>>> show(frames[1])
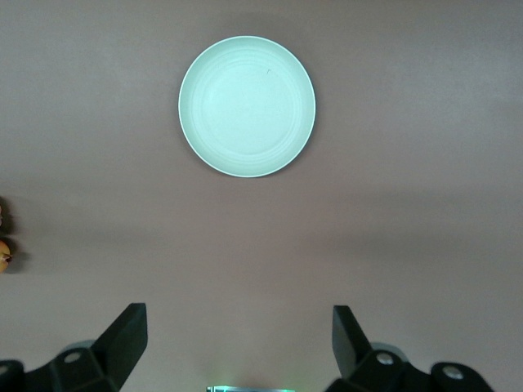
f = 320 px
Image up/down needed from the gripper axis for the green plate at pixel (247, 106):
up
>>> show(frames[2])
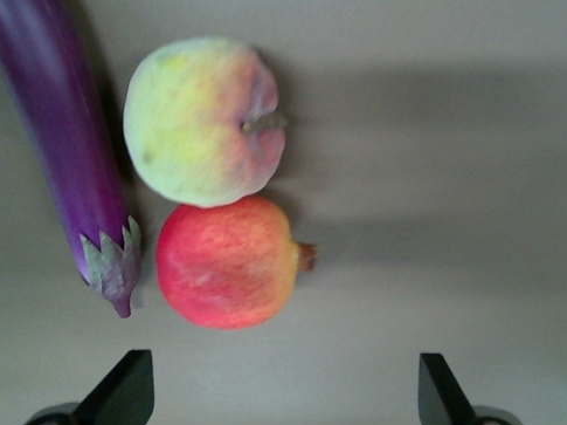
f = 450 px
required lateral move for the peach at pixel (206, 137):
left
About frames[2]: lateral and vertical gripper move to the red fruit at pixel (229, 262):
left: 33 millimetres / up: 21 millimetres
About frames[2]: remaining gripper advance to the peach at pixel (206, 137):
36 millimetres
